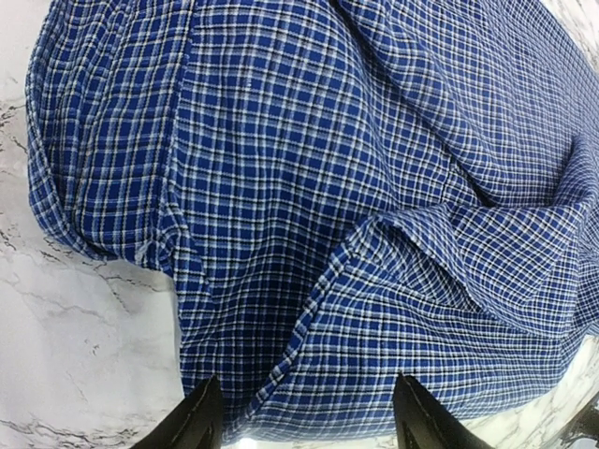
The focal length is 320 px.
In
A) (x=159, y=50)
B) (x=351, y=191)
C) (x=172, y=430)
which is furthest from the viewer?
(x=351, y=191)

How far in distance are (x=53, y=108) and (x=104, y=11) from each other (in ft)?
0.130

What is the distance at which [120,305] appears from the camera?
11.1 centimetres

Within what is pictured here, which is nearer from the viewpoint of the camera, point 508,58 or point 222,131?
point 222,131

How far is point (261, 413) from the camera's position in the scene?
0.101 meters

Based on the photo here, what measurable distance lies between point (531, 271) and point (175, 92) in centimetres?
18.7

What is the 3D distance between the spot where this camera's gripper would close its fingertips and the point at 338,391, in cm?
2.0

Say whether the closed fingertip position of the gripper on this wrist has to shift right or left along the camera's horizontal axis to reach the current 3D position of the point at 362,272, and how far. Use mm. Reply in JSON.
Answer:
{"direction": "right", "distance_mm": 19}

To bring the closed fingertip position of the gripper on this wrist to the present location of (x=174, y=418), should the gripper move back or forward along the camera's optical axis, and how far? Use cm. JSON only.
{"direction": "back", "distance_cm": 2.7}

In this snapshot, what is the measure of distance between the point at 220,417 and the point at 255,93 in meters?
0.110

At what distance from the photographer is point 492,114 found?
14.3 cm

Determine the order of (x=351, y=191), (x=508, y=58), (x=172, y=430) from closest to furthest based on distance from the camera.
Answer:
1. (x=172, y=430)
2. (x=351, y=191)
3. (x=508, y=58)

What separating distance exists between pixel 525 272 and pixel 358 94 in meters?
0.128

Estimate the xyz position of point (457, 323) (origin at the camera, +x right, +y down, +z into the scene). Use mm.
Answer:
(79, 48, 148)

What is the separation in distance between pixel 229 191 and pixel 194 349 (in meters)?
0.063

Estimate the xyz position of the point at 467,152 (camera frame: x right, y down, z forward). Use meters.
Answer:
(0.079, -0.038, 0.137)

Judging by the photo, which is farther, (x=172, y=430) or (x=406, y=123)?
(x=406, y=123)

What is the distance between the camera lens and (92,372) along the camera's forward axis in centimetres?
10.9

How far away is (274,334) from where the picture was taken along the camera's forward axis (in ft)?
0.425

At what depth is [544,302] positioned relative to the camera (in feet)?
0.505

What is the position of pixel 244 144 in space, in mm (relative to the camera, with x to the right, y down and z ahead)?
(-21, -30, 105)

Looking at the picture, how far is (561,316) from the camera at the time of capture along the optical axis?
15.5 centimetres

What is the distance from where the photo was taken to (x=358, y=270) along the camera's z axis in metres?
0.109

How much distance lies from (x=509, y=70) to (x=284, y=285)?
0.592 feet

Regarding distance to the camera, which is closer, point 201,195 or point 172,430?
point 172,430

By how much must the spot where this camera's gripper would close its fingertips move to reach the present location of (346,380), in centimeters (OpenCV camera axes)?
(1.5, 0.3, 1.6)

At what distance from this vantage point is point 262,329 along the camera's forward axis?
129 mm
